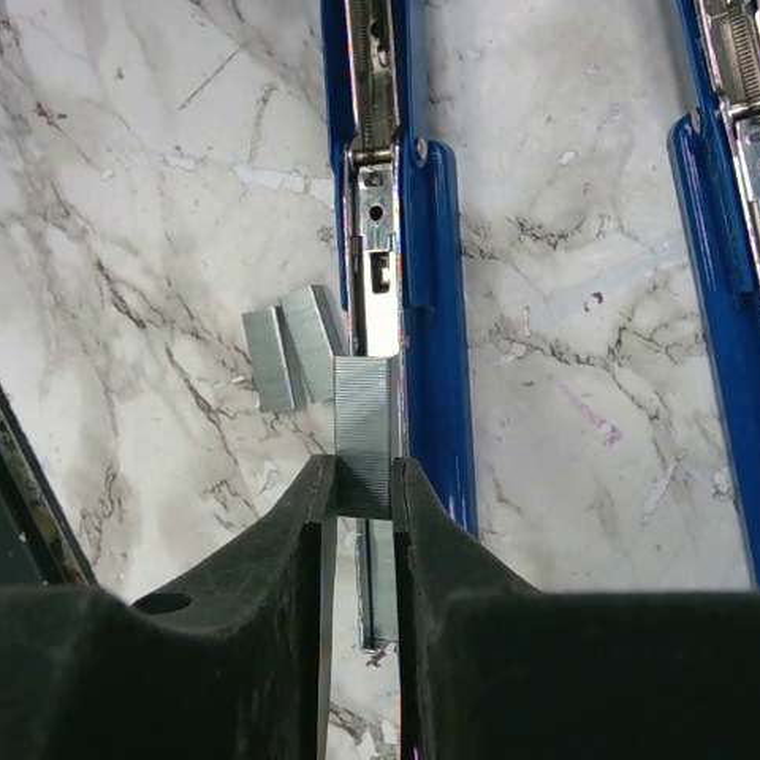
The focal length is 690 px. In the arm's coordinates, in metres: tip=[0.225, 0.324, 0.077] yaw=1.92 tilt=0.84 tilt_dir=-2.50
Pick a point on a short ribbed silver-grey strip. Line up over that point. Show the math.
Short ribbed silver-grey strip: pixel (263, 323)
Spot straight below the gripper: (430, 436)
Error right in the picture ≈ -0.056 m
Error up in the picture ≈ 0.033 m
Picture right, in the arm's axes = (cos(yaw), sin(yaw)) = (cos(1.92), sin(1.92)) = (-0.342, 0.940)
Picture up, in the arm's axes = (-sin(yaw), cos(yaw)) = (-0.940, -0.342)
Move = error right × picture right + error up × picture up = -0.056 × (-0.342, 0.940) + 0.033 × (-0.940, -0.342) = (-0.012, -0.064) m
Target = tip + move = (0.225, 0.324) + (-0.012, -0.064) = (0.213, 0.260) m
Distance to move = √((-0.012)² + (-0.064)²) = 0.065 m
Lined up before moving (within 0.02 m)? 0.065 ≥ 0.02, so no
